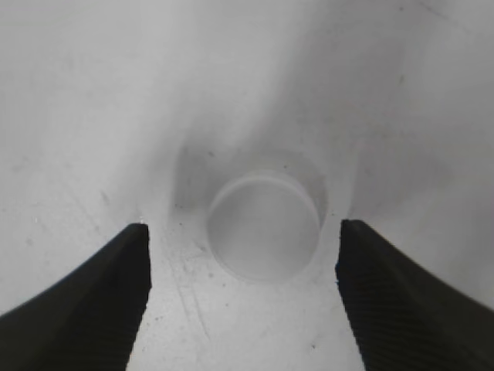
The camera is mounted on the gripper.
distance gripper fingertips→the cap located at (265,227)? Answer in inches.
Roughly 0.7 inches
